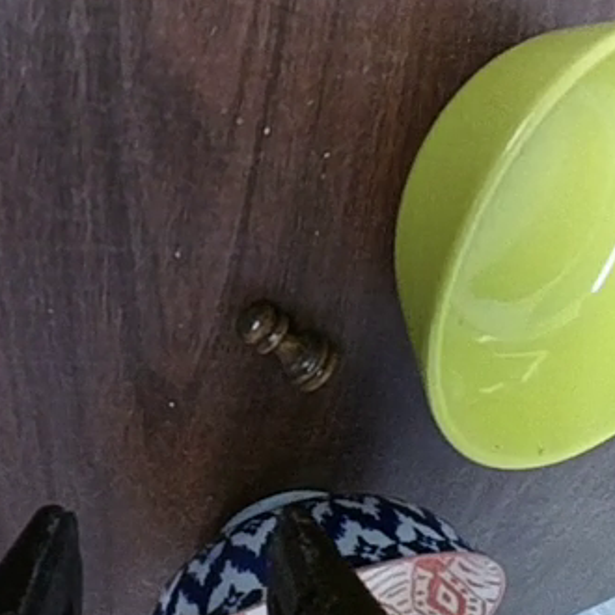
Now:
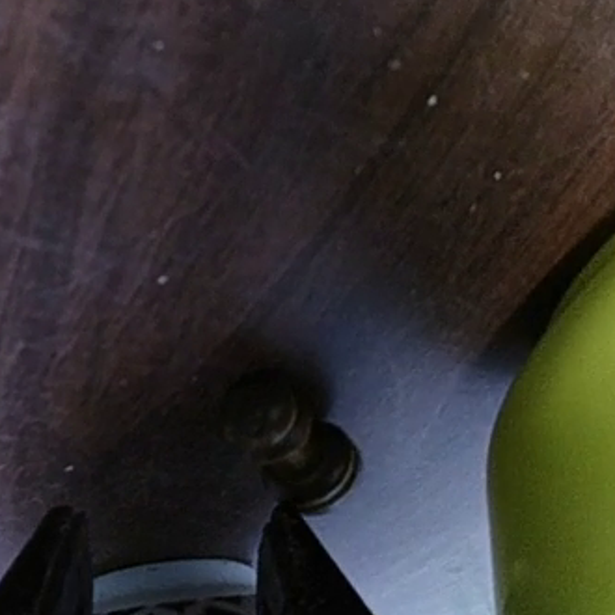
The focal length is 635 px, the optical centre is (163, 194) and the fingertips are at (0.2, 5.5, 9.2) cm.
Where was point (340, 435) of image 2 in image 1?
[314, 329]
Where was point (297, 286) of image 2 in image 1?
[247, 243]
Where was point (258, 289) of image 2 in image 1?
[227, 249]
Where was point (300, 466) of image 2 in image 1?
[288, 358]
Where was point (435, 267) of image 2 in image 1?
[322, 215]
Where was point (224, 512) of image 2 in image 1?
[287, 433]
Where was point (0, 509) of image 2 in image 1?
[139, 456]
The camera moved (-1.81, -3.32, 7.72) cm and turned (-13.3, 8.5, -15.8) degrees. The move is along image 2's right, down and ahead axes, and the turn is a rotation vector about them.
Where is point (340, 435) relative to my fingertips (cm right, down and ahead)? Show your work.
Same point in image 1: (314, 329)
Lens distortion: significant, but it mostly cancels in the depth
Corrected for the turn = (314, 329) rotated by (13.3, -8.5, 15.8) degrees = (195, 201)
Parallax in y = 201 − 435 = -234 px
Pixels from centre = 201 − 194 = 7 px
Depth = (focal length × move down − pixels from centre × move ahead) ÷ parallax = (635 × (-3.32) − 7 × 7.72) ÷ (-234) = (-2108.2 − 54.04) ÷ (-234) = -2162.24 ÷ (-234) = 9.2 cm
Right of the camera ≈ 2.8 cm
Down from the camera ≈ 3.8 cm
From the fingertips = (right, down, depth) − fingertips = (2.8, 3.8, 9.2) − (0.2, 5.5, 9.2) = (2.6, -1.7, 0.0) cm
Between the fingers? maybe
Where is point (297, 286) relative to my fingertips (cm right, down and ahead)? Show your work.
Same point in image 1: (247, 243)
Lens distortion: small
Corrected for the turn = (247, 243) rotated by (13.3, -8.5, 15.8) degrees = (157, 105)
Parallax in y = 105 − 286 = -181 px
Pixels from centre = 105 − 194 = -89 px
Depth = (focal length × move down − pixels from centre × move ahead) ÷ parallax = (635 × (-3.32) − (-89) × 7.72) ÷ (-181) = (-2108.2 − (-687.08)) ÷ (-181) = -1421.12 ÷ (-181) = 7.9 cm
Right of the camera = (x − centre x) × depth ÷ focal length = (297 − 163) × 7.9 ÷ 635 = 1.7 cm
Down from the camera = (y − centre y) × depth ÷ focal length = (286 − 194) × 7.9 ÷ 635 = 1.1 cm
From the fingertips = (right, down, depth) − fingertips = (1.7, 1.1, 7.9) − (0.2, 5.5, 9.2) = (1.5, -4.4, -1.3) cm
Between the fingers? no
